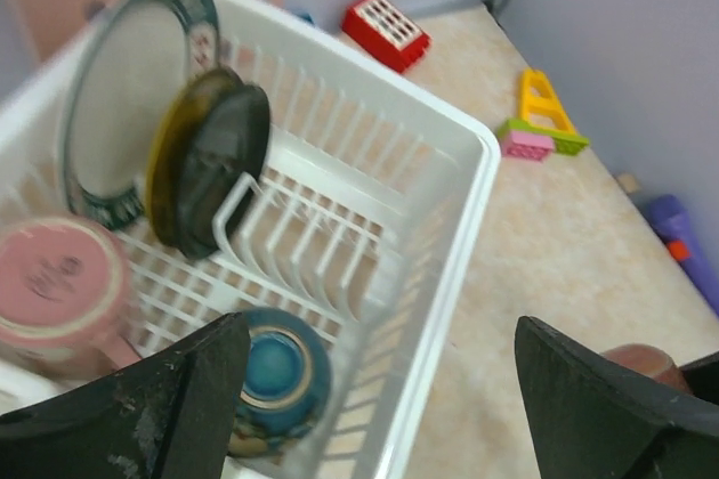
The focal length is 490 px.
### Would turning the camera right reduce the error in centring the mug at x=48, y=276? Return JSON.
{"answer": "no"}

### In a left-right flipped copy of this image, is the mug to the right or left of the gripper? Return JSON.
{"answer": "right"}

